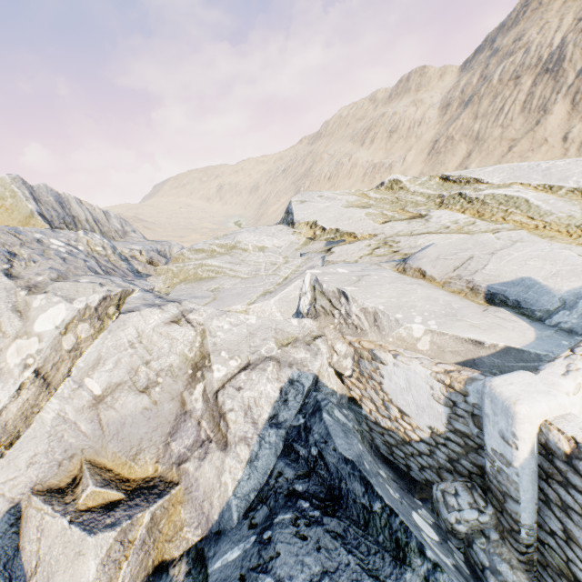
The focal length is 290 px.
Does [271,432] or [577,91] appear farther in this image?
[577,91]

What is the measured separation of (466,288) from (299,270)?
19.4 ft

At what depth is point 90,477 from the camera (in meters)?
5.23

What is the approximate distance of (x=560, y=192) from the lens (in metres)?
10.9

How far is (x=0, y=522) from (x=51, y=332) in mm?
3474

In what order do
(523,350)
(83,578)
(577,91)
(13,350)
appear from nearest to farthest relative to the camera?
1. (83,578)
2. (523,350)
3. (13,350)
4. (577,91)

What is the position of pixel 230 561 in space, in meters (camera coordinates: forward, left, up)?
(4.09, 0.85, -3.80)

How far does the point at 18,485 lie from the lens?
5.41m

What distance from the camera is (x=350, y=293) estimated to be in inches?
262

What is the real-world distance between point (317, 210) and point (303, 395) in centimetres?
1134

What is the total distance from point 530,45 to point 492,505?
7300 centimetres

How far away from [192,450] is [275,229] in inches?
498

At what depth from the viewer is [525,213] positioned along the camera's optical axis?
35.8ft

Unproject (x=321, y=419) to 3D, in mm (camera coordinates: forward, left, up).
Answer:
(5266, -551, -2328)

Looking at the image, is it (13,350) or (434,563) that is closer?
(434,563)

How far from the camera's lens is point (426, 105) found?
72312mm

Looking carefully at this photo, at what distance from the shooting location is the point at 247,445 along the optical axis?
5180mm

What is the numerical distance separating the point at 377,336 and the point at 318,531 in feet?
11.9

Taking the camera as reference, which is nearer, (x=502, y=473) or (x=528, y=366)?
(x=502, y=473)

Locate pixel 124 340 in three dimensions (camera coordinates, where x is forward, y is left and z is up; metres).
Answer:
(6.58, 3.77, -1.12)

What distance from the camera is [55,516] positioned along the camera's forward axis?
4.82 metres

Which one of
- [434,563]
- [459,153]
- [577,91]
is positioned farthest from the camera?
[459,153]

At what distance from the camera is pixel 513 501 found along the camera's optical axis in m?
4.00
